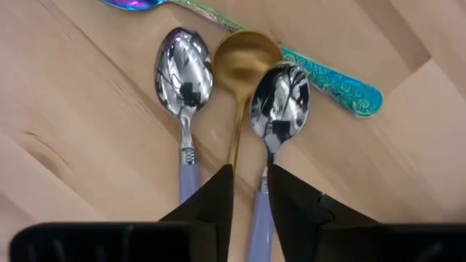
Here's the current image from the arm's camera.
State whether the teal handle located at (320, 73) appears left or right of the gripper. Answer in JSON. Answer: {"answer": "right"}
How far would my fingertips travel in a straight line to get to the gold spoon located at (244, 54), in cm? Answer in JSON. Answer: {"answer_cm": 6.5}
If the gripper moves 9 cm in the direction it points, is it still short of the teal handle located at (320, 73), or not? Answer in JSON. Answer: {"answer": false}
